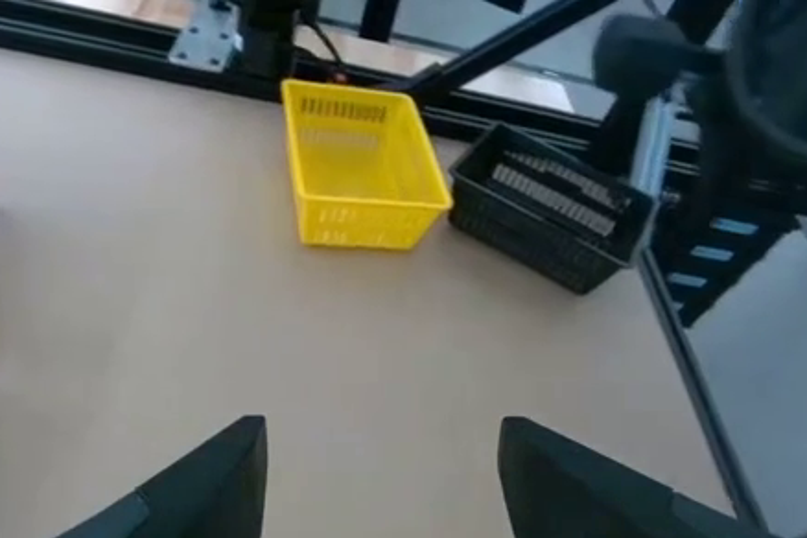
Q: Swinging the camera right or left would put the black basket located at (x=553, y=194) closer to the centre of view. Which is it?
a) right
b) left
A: a)
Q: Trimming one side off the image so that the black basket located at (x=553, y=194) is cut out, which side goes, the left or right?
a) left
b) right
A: b)
